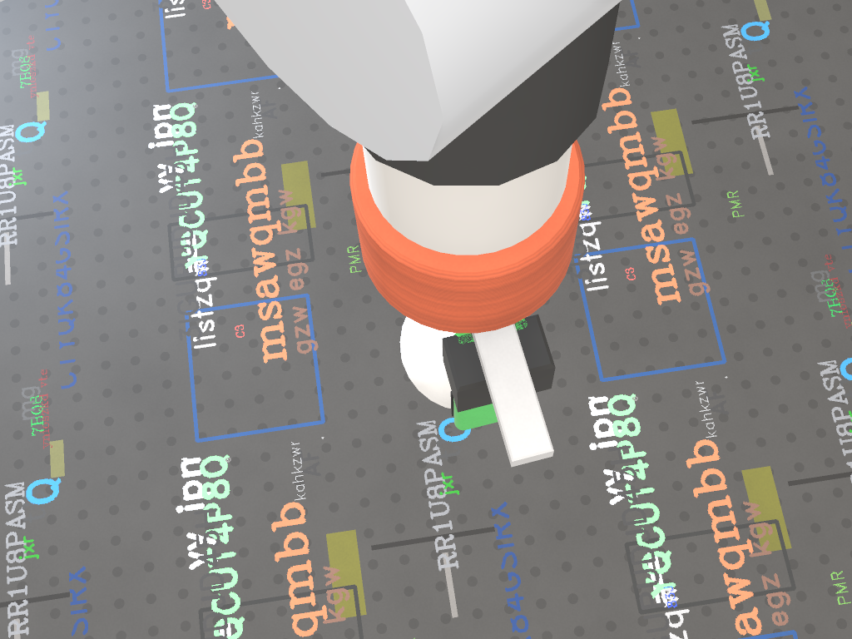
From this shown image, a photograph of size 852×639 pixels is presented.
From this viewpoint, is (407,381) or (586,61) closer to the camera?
(586,61)

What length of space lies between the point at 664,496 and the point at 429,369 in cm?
16.0

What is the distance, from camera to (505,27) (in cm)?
17.1

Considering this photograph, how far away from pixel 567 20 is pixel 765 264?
0.384 metres

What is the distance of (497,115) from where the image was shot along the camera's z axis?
0.736 feet

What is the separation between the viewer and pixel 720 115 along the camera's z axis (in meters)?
0.572

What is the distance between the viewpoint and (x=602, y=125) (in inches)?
22.48

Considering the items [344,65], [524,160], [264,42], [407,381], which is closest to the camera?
[344,65]

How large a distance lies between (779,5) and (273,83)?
9.72 inches

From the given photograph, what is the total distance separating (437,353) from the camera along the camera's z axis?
15.31 inches

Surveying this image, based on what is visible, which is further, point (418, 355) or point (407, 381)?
point (407, 381)

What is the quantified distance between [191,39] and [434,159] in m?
0.386

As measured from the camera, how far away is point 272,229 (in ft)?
1.818

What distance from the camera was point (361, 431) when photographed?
1.700 feet

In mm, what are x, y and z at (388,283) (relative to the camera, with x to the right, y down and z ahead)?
(-9, -9, 313)

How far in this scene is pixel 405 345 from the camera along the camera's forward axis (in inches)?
15.73

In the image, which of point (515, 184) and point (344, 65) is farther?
point (515, 184)

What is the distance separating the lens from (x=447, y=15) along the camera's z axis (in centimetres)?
16.1

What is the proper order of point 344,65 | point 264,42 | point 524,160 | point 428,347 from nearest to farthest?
point 344,65
point 264,42
point 524,160
point 428,347

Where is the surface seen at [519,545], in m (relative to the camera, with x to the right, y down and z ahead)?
(0.038, 0.092, 0.499)

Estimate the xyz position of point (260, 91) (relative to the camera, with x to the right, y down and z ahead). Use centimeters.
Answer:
(-7.8, -10.8, 58.1)

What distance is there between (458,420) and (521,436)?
76 millimetres

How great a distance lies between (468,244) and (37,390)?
12.00 inches
